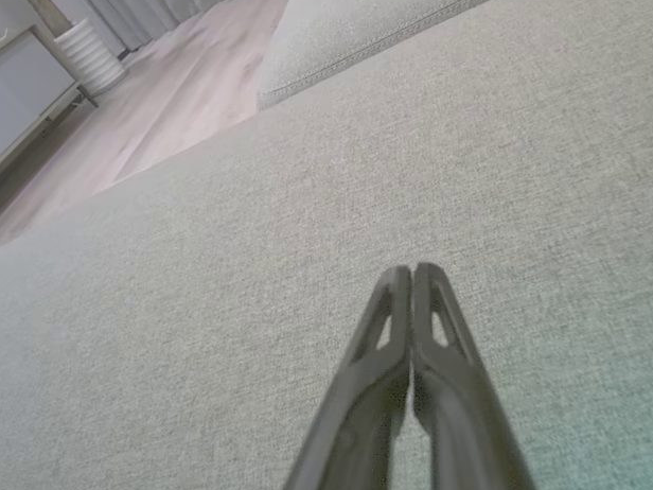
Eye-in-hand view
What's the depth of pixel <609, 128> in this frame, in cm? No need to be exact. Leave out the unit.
18
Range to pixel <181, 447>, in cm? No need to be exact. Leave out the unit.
20
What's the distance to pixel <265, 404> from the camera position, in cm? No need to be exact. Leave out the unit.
19
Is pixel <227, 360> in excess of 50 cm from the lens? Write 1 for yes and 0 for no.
0
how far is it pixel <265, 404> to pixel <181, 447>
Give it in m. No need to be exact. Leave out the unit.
0.04
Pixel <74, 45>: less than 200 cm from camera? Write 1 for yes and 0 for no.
0
